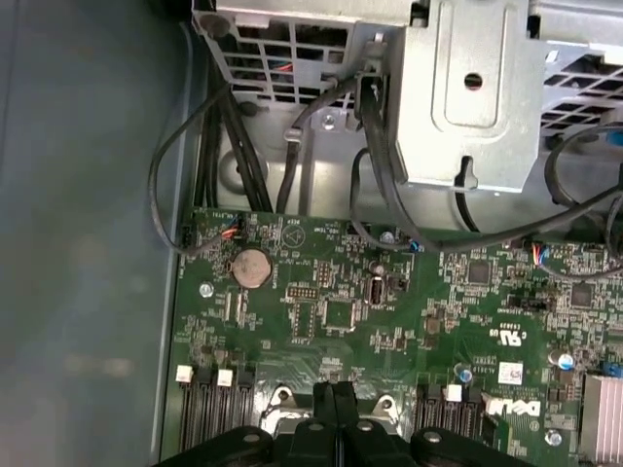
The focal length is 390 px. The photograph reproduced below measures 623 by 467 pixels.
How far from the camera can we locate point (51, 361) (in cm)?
11.0

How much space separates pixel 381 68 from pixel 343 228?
0.278 ft

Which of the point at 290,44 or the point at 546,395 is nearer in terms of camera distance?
the point at 290,44

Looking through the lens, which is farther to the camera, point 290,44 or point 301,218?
point 301,218

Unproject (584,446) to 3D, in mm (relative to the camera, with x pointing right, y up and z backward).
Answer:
(148, -112, -206)

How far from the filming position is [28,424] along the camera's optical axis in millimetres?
103

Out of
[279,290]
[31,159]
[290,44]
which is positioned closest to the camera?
[31,159]

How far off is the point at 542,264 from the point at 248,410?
0.584ft

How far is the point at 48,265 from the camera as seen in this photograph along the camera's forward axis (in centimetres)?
10.4

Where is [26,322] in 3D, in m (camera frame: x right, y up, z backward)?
(-0.073, -0.022, -0.098)

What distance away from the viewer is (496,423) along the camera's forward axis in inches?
7.30

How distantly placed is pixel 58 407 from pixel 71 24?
0.112m

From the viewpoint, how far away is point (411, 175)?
0.128 meters

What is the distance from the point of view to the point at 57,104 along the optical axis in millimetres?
103

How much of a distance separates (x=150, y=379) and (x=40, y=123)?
5.35 inches

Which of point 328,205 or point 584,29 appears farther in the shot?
point 328,205

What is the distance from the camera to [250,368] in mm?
205

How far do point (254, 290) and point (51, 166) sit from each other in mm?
123

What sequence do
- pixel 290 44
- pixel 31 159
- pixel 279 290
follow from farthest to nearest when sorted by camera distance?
pixel 279 290 > pixel 290 44 > pixel 31 159

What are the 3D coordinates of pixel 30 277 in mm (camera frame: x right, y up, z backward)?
(-71, -10, -98)

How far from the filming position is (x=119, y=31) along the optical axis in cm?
13.1

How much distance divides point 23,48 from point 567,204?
0.754ft

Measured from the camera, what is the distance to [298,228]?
209 millimetres
